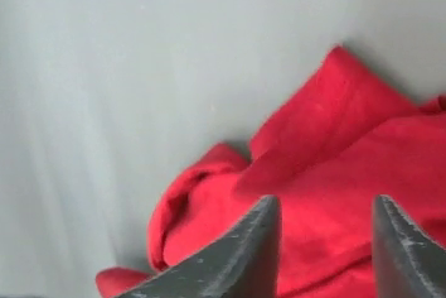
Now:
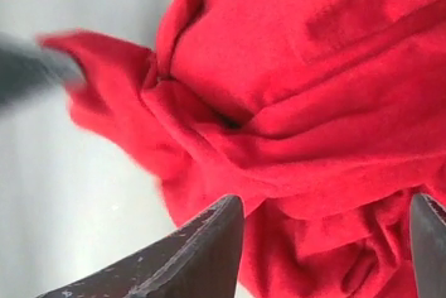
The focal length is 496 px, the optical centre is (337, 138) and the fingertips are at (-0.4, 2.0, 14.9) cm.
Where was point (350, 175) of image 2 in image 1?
out of view
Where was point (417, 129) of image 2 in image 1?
out of view
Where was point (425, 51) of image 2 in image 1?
[362, 281]
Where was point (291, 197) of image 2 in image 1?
out of view
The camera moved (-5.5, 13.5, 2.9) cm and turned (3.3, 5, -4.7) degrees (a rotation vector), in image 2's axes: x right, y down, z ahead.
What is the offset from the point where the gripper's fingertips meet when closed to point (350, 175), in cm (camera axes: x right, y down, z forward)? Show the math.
Same point in image 1: out of view, so can't triangulate
Depth ≈ 25.0 cm
Right of the camera = (x - centre x) × depth / focal length = (350 - 337) × 25.0 / 496 = 0.7 cm
Down from the camera = (y - centre y) × depth / focal length = (175 - 138) × 25.0 / 496 = 1.9 cm
Offset = (right, down, depth) - fingertips = (0.7, 1.9, 25.0) - (-0.4, 2.0, 14.9) = (1.1, -0.1, 10.1) cm
Would the fingertips close on that exact spot? no
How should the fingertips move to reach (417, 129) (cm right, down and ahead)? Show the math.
Same point in image 1: out of view, so can't triangulate
Depth ≈ 23.6 cm
Right of the camera = (x - centre x) × depth / focal length = (417 - 337) × 23.6 / 496 = 3.8 cm
Down from the camera = (y - centre y) × depth / focal length = (129 - 138) × 23.6 / 496 = -0.4 cm
Offset = (right, down, depth) - fingertips = (3.8, -0.4, 23.6) - (-0.4, 2.0, 14.9) = (4.2, -2.4, 8.7) cm
Would the fingertips close on that exact spot? no
